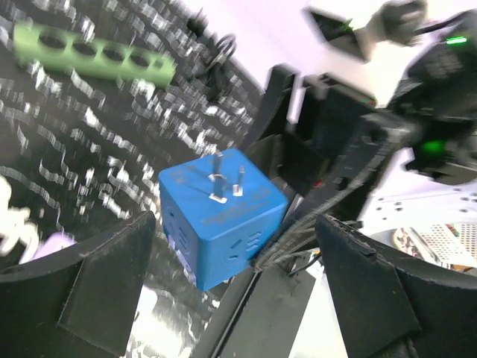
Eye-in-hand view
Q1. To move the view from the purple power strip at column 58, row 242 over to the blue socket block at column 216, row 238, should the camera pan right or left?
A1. Right.

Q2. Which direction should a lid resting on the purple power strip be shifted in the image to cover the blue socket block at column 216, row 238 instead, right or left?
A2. Right.

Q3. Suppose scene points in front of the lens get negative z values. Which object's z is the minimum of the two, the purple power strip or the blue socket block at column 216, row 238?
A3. The purple power strip.

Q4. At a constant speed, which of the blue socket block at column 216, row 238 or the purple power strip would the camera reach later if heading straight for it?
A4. The purple power strip.

